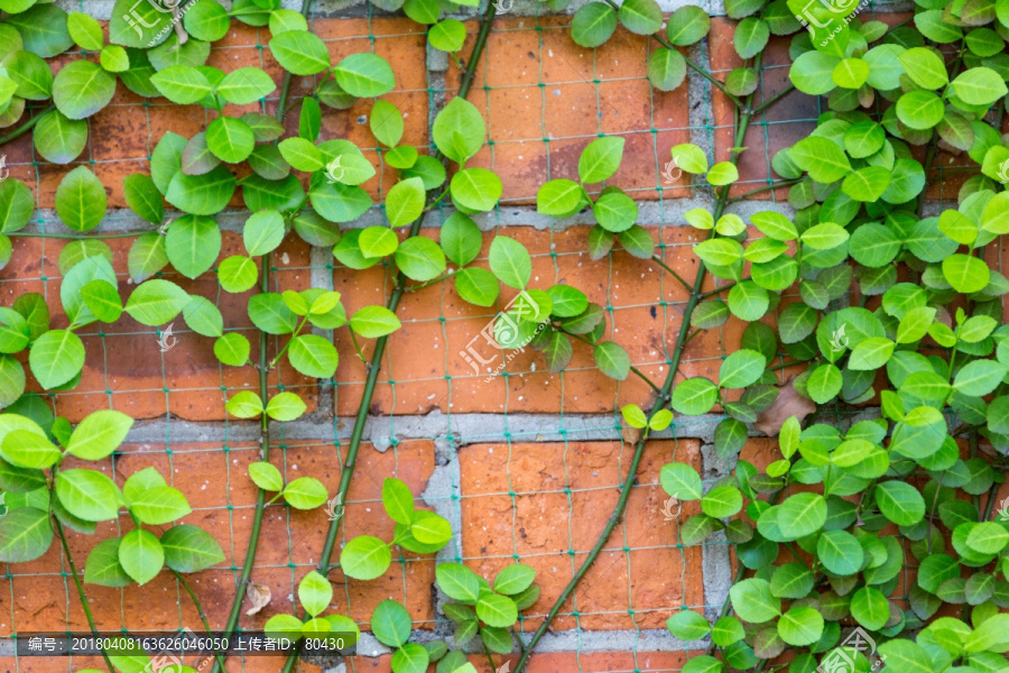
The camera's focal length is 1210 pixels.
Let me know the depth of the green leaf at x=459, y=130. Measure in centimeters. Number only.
64.4

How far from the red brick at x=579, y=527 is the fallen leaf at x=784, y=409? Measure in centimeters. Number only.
13.0

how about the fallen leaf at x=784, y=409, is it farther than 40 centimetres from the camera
Yes

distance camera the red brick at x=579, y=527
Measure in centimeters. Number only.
67.3

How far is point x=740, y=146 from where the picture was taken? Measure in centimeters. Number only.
66.9

